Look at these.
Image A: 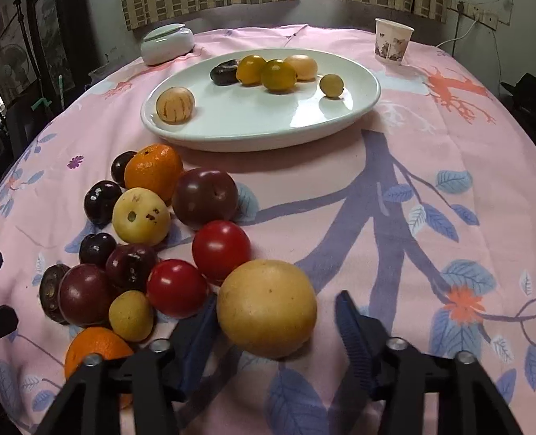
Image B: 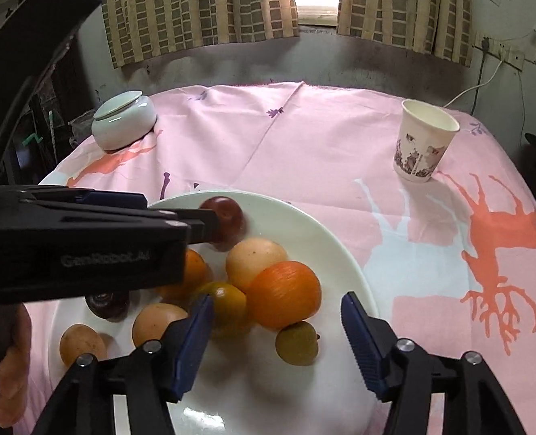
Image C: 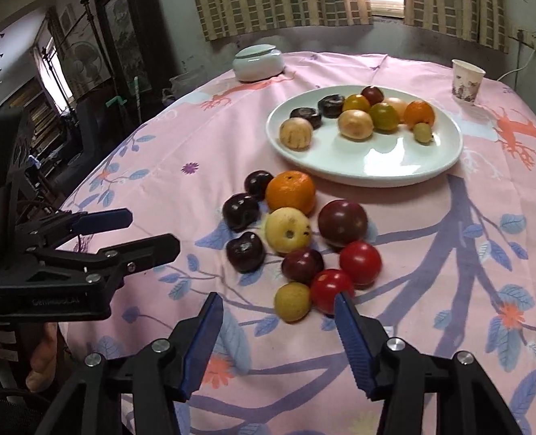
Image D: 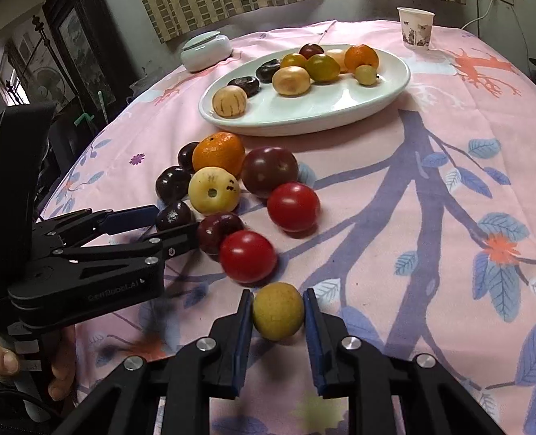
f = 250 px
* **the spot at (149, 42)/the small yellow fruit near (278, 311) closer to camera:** the small yellow fruit near (278, 311)
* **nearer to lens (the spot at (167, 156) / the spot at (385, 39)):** the spot at (167, 156)
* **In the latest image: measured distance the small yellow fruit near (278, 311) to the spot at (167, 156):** 25.4 cm
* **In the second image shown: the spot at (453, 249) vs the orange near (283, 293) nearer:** the orange near (283, 293)
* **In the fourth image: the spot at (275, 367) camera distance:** 10.9 cm
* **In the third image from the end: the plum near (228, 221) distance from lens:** 19.1 cm
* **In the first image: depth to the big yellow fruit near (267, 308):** 9.3 cm
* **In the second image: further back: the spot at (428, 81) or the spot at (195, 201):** the spot at (428, 81)
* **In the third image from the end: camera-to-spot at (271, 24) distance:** 68.6 cm
